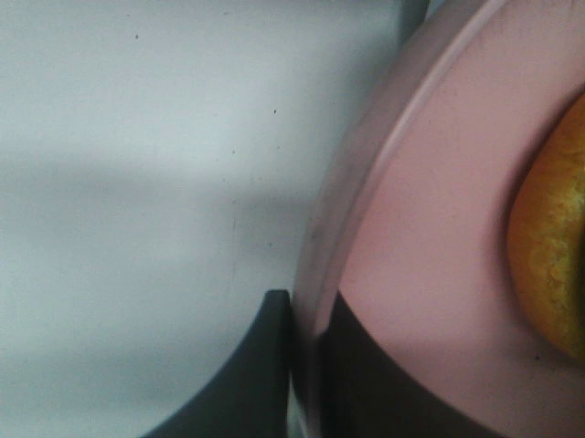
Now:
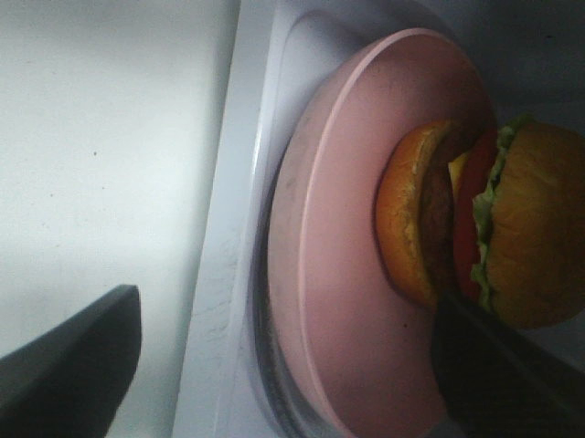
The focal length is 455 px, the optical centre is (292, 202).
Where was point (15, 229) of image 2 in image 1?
[194, 168]
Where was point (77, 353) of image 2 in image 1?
on the gripper
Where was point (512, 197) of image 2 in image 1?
out of view
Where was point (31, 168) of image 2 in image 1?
[214, 110]
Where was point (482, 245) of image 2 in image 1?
out of view
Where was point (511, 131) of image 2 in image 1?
out of view
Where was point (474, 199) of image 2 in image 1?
out of view
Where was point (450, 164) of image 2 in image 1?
out of view
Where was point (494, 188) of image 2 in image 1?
out of view
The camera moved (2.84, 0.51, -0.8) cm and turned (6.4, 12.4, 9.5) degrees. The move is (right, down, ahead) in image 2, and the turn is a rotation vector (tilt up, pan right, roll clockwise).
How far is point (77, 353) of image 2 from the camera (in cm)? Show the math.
Same point in image 1: it moves with the camera, so can't triangulate
Estimated depth ≈ 8.0 cm
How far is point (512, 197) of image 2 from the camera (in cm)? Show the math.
Same point in image 1: out of view, so can't triangulate
Estimated depth ≈ 19.0 cm
